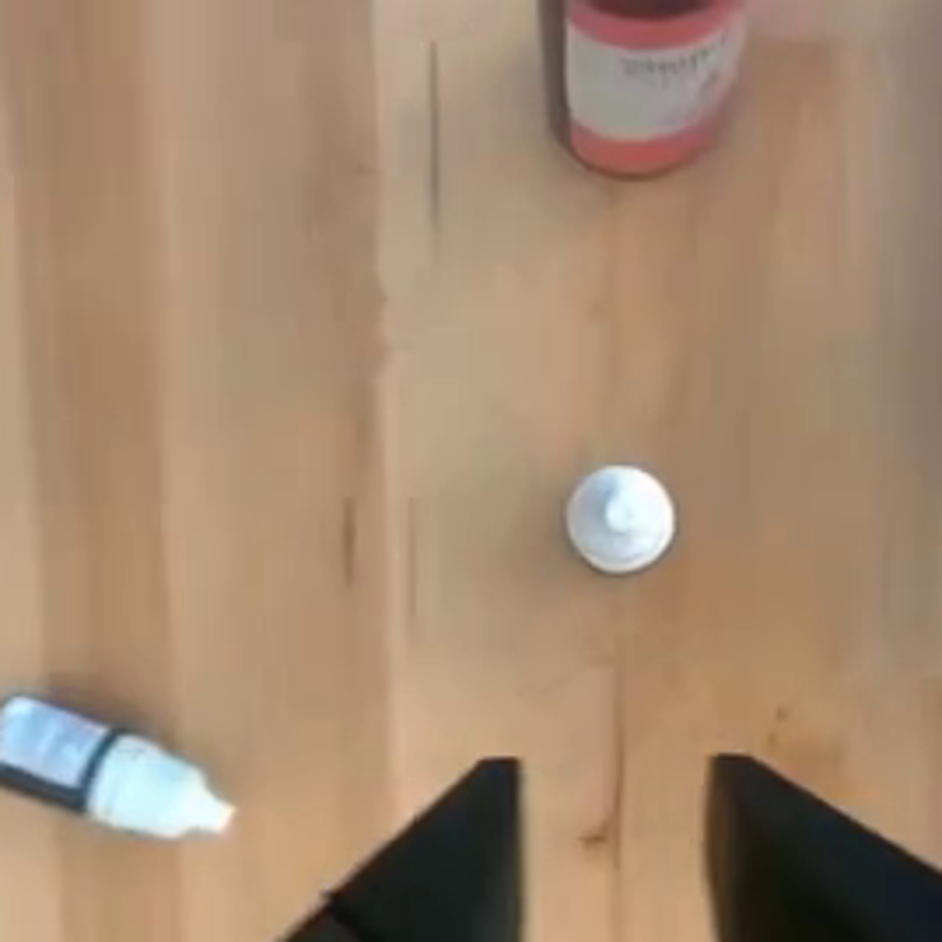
With y measured upward from the image's bottom edge, is the y of the red bottle @ <646, 82> greater than the y of the tiny white-capped bottle @ <618, 527>?
yes
After spinning the image a full circle, would the tiny white-capped bottle @ <618, 527> lie left or right of centre?
right
